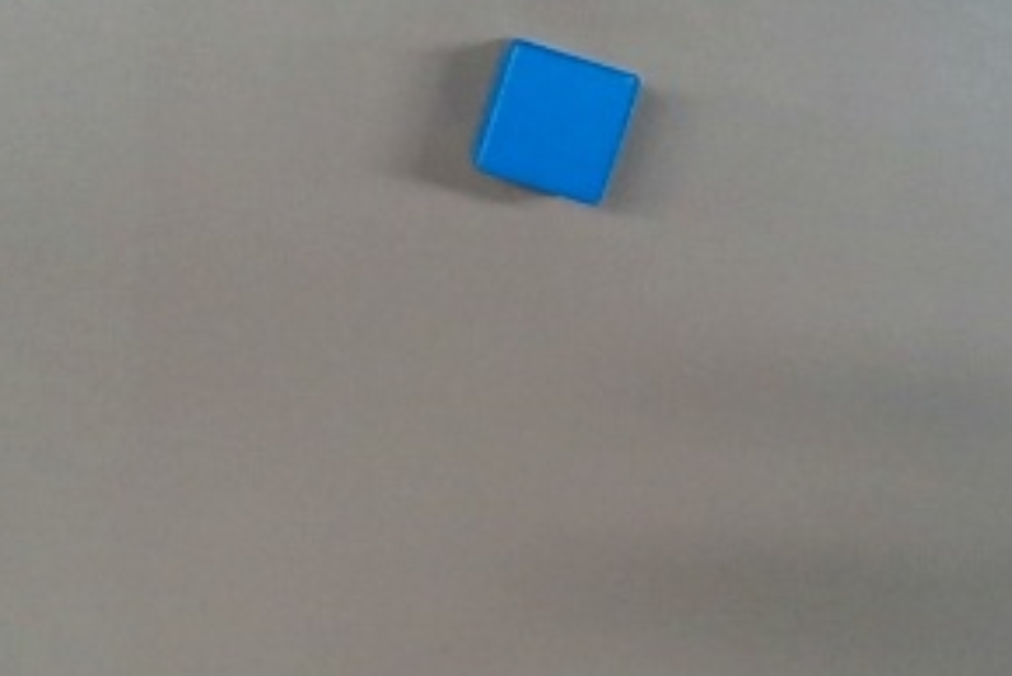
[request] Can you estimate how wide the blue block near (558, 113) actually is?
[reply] 50 mm
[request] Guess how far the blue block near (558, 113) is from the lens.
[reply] Roughly 497 mm.
